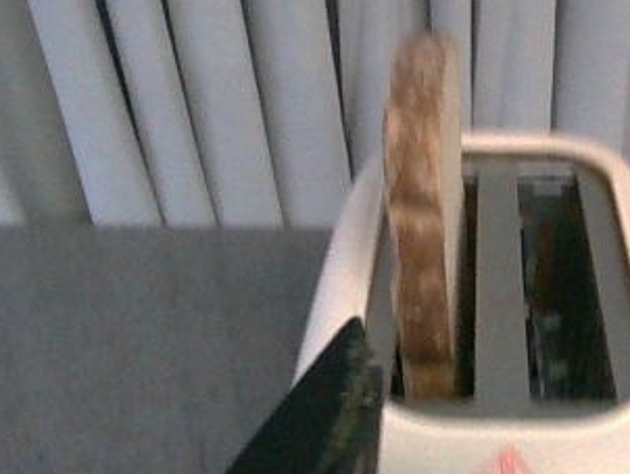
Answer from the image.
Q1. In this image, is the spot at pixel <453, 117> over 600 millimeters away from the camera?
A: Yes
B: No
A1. B

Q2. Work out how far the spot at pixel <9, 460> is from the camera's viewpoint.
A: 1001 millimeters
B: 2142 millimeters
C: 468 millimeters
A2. C

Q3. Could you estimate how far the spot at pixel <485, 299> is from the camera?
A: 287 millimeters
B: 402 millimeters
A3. A

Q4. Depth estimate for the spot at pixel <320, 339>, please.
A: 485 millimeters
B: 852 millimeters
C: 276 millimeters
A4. C

